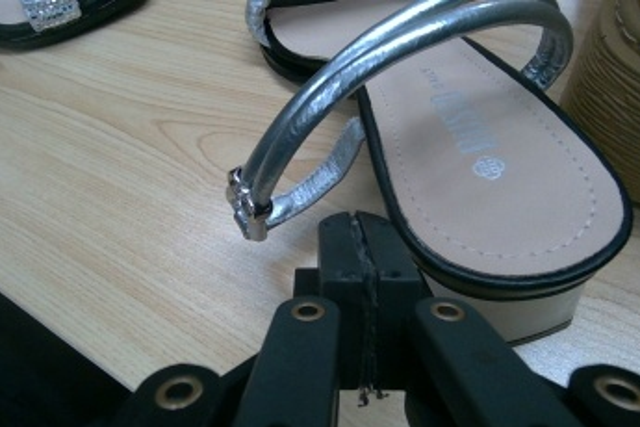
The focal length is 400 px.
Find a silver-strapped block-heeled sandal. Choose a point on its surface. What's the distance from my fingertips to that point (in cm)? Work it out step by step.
Where the fingertips would meet: pixel (349, 245), depth ≈ 11.2 cm
Silver-strapped block-heeled sandal: pixel (509, 208), depth ≈ 10.3 cm
Ahead = object depth - fingertip depth = 10.3 - 11.2 = -0.9 cm
Right of the fingertips ≈ 4.0 cm
Down from the fingertips ≈ -1.0 cm
Distance = sqrt(ahead^2 + right^2 + down^2) = sqrt((-0.9)^2 + 4.0^2 + (-1.0)^2) = 4.2 cm
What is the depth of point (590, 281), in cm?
13.1
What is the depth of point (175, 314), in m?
0.14
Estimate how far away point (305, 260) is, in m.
0.15
